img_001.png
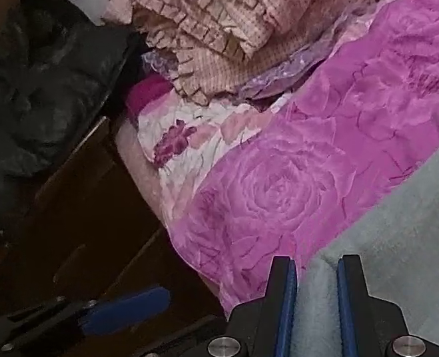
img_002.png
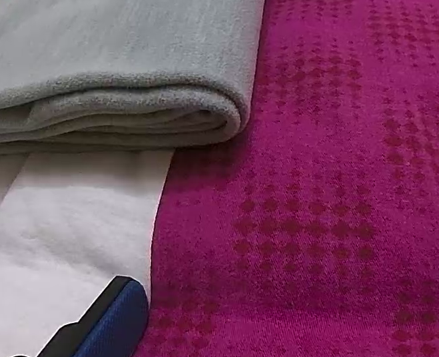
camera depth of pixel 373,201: 4 inches
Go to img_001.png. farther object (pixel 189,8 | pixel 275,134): pixel 189,8
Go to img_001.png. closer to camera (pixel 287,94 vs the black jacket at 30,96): pixel 287,94
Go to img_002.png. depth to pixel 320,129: 5 inches
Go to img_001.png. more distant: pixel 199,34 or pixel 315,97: pixel 199,34
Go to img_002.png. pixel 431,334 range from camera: 3 inches
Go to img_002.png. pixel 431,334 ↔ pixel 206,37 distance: 4 inches
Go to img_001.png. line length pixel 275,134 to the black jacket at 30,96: 20 inches
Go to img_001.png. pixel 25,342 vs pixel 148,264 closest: pixel 25,342
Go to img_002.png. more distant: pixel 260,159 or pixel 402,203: pixel 260,159
